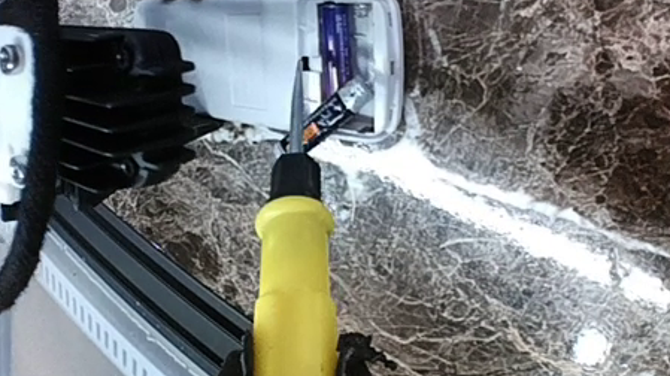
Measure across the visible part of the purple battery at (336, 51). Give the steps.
True size ≈ 3.0 cm
Edges: (334, 3), (338, 88)
Size in pixels = √((338 − 334)² + (88 − 3)²) = 85 px
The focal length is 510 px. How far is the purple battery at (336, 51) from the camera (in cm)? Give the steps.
Depth = focal length × true size ÷ size in pixels = 510 × 3.0 ÷ 85 = 18.0 cm
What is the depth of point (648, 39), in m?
0.13
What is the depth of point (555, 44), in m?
0.15
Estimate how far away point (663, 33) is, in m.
0.13
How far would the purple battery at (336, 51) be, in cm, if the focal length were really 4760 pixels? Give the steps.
Depth = focal length × true size ÷ size in pixels = 4760 × 3.0 ÷ 85 = 168.0 cm
